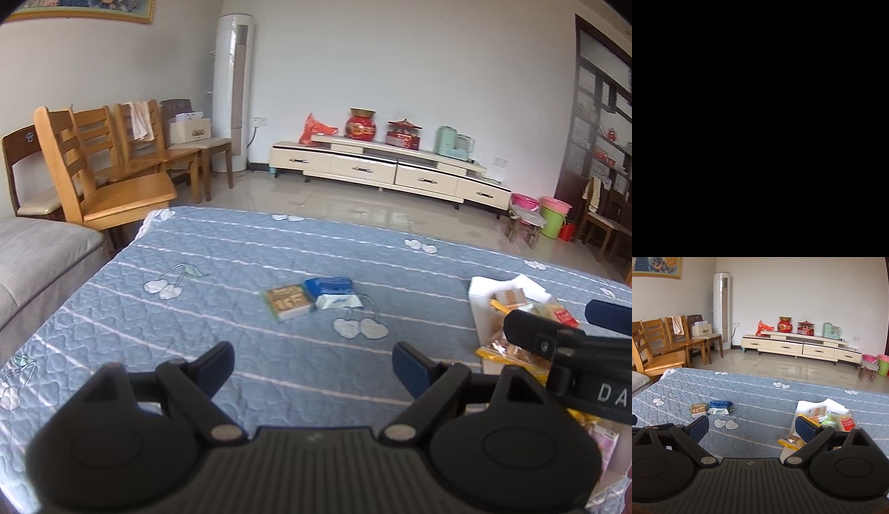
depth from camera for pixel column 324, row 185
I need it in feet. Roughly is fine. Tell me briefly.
Roughly 8 ft.
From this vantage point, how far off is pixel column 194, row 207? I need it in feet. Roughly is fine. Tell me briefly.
I'd estimate 2 ft.
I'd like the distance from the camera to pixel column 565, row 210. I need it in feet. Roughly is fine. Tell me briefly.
The camera is 6 ft from pixel column 565, row 210.
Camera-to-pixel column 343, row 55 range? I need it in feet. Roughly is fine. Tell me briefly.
It's 7 ft away.
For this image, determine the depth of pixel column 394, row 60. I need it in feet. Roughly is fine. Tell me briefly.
Somewhere near 6 ft.
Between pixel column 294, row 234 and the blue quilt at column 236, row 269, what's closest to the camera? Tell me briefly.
That's the blue quilt at column 236, row 269.
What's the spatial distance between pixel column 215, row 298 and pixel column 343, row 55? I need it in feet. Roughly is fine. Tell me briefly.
Estimated: 9 ft.
